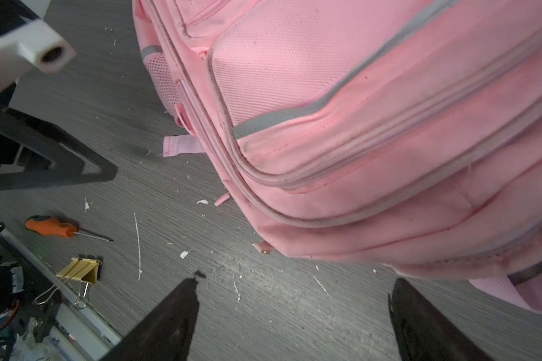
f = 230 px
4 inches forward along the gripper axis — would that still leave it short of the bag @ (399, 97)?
No.
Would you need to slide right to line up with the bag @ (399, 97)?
Yes.
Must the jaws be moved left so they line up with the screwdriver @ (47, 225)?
Yes.
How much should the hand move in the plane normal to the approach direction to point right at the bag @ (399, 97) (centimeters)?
The alignment correction needed for the bag @ (399, 97) in the end effector's frame is 5.1 centimeters right and 6.1 centimeters up.
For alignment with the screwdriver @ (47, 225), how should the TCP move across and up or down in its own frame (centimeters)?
It's 35.6 centimeters left and 14.3 centimeters down in the gripper's frame.
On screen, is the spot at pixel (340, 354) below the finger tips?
Yes.
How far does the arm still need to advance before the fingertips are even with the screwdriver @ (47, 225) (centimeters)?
The screwdriver @ (47, 225): 19.4 centimeters.
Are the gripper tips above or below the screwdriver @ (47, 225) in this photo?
In the photo, the gripper tips are below the screwdriver @ (47, 225).
